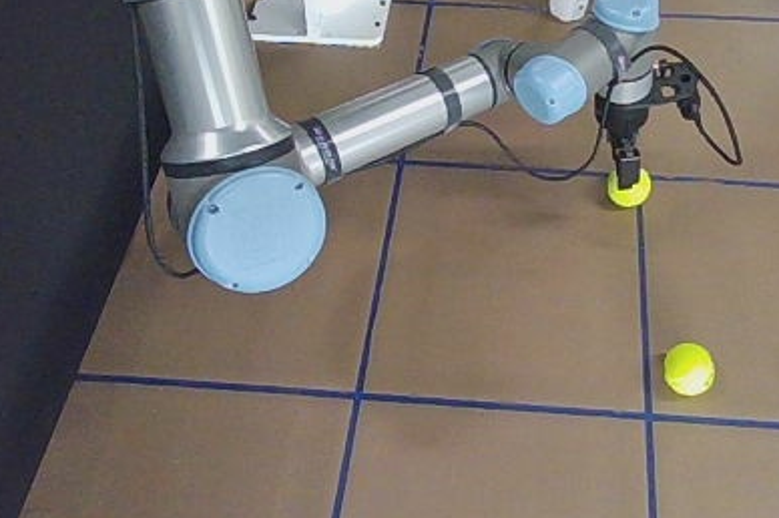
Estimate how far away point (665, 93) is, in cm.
94.8
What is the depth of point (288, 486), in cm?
95.7
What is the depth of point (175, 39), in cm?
60.0
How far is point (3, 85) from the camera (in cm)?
94.9
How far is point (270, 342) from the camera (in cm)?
107.0
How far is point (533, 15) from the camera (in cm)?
146.4
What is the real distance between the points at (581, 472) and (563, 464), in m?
0.025
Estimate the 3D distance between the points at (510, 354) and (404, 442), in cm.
18.9
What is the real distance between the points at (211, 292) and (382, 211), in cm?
28.4
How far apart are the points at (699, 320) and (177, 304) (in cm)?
77.5
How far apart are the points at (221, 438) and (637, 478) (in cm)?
55.2
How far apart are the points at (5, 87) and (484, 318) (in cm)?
70.8
